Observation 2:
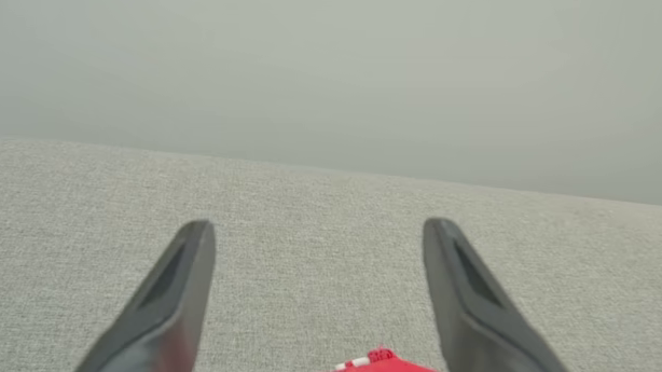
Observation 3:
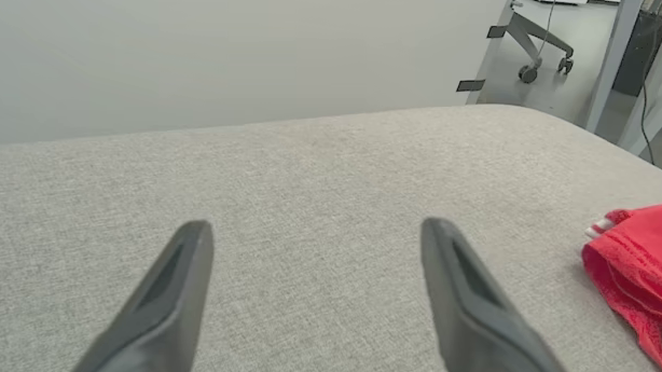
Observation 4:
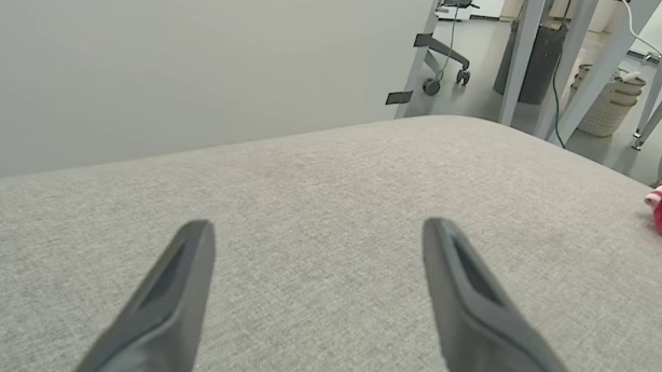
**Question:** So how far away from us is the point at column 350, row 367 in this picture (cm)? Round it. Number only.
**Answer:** 18

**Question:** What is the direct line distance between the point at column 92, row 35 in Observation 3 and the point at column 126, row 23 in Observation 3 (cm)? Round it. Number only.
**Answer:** 4

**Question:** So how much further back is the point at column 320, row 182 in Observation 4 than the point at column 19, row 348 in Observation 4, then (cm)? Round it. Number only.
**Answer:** 17

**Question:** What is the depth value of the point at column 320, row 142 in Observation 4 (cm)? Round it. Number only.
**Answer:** 41

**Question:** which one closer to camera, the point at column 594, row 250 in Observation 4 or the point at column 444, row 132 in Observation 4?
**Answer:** point at column 594, row 250 in Observation 4

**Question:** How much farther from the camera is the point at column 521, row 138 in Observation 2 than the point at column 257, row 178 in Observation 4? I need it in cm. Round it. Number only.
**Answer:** 48

